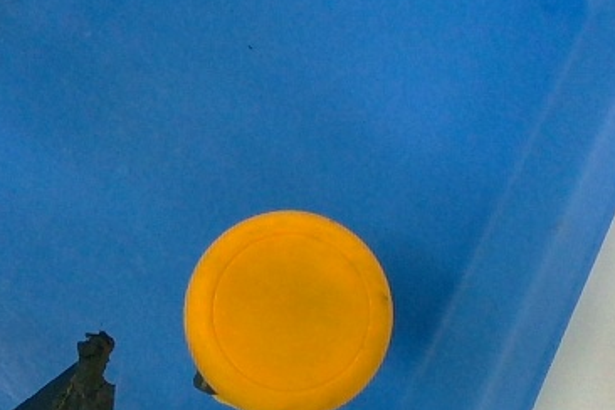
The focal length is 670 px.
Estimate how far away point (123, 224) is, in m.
0.193
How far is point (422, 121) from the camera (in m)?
0.214
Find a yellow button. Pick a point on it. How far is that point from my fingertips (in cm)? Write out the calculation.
Where the fingertips would meet: pixel (384, 381), depth ≈ 10.1 cm
Yellow button: pixel (288, 313), depth ≈ 12.0 cm
Ahead = object depth - fingertip depth = 12.0 - 10.1 = 1.9 cm
Right of the fingertips ≈ -1.5 cm
Down from the fingertips ≈ -0.8 cm
Total distance = √(ahead² + right² + down²) = √(1.9² + (-1.5)² + (-0.8)²) = 2.5 cm
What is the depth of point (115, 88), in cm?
20.1
